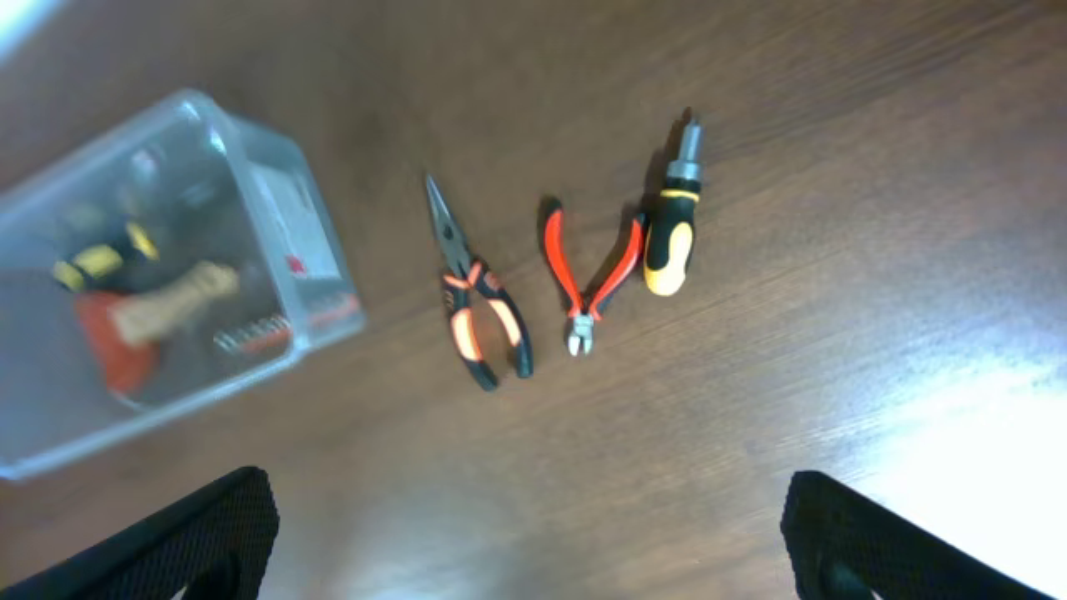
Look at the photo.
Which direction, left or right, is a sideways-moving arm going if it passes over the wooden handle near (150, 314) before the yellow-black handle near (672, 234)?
Right

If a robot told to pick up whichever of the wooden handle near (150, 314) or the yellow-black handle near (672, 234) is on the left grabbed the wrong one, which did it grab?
The yellow-black handle

